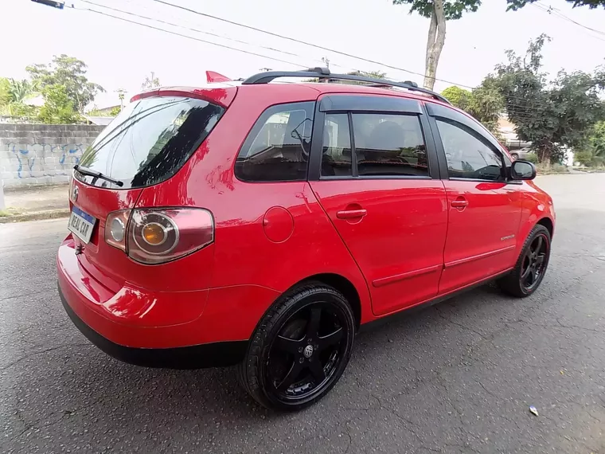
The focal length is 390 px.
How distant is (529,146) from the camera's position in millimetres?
24984

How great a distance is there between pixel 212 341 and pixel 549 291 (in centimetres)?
386

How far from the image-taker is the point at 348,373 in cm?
254

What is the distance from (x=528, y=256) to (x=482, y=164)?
1.29m

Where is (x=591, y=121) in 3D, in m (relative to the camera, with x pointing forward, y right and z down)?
(21.81, 16.15, -5.89)

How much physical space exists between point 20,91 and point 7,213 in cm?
2882

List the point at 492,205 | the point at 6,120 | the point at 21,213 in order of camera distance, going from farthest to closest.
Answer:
the point at 6,120 > the point at 21,213 > the point at 492,205

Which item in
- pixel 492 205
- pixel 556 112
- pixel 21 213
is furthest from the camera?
pixel 556 112

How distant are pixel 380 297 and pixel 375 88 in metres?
1.34

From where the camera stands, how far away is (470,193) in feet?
9.48

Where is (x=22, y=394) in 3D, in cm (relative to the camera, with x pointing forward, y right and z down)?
(219, -157, 94)

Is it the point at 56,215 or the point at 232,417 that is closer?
the point at 232,417

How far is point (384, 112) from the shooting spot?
2.48 meters

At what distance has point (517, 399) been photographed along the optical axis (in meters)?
2.36

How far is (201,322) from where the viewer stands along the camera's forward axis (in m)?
1.75

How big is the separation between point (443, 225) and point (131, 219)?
6.52ft

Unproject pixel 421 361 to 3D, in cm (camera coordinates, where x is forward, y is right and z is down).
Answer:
(272, 83, 94)

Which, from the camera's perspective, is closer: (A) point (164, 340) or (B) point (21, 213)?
(A) point (164, 340)

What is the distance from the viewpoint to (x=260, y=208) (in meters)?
1.82

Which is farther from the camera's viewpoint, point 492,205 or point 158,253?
point 492,205

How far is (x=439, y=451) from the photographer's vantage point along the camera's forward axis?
1.94m

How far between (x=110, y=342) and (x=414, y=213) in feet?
6.03

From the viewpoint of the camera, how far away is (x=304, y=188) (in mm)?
1994
